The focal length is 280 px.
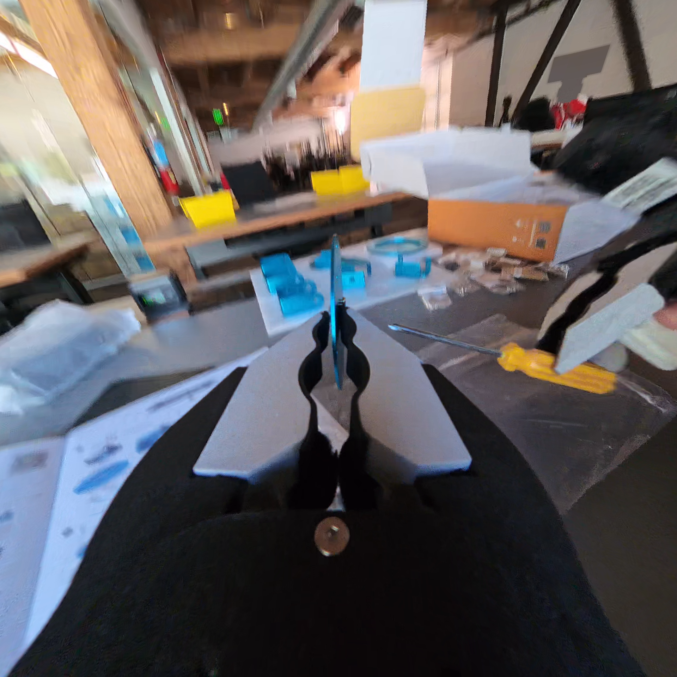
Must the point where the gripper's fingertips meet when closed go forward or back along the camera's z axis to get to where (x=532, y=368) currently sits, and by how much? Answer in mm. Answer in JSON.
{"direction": "forward", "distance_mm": 22}

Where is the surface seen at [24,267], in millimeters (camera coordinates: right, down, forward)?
(-1193, -271, 1078)

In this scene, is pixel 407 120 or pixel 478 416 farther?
pixel 407 120

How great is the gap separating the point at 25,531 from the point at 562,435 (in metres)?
0.385

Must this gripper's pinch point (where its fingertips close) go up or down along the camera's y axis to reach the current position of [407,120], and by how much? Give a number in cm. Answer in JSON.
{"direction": "up", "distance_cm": 91.7}

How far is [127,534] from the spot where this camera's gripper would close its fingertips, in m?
0.119

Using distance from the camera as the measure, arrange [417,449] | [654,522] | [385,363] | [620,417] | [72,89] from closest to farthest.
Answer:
[417,449], [385,363], [654,522], [620,417], [72,89]

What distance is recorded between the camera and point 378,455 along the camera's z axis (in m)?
0.069

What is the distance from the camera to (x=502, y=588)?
0.144 ft

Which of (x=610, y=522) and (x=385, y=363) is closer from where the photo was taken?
(x=385, y=363)

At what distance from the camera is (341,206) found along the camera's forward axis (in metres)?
1.215

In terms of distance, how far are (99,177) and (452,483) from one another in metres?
4.401

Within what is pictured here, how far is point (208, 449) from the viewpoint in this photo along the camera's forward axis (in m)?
0.068

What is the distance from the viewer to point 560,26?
4.974 m

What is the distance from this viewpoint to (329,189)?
1.590 m

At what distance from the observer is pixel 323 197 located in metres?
1.495

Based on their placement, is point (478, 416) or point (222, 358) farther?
point (222, 358)

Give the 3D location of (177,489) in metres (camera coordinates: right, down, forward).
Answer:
(-0.034, 0.032, 0.060)

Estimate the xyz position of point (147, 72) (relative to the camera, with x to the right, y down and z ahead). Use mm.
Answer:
(-2953, -4109, 4393)

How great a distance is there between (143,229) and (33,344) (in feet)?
7.552

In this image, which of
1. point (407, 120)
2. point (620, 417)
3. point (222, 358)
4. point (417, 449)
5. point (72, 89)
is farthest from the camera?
point (72, 89)

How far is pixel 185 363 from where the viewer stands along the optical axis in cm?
36.0

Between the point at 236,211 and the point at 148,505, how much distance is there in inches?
69.26

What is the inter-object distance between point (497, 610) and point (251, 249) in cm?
135.0

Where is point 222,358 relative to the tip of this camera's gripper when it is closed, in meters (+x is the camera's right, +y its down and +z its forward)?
(-0.146, 0.040, 0.205)

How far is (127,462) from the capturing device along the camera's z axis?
0.781 feet

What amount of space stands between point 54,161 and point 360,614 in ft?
14.924
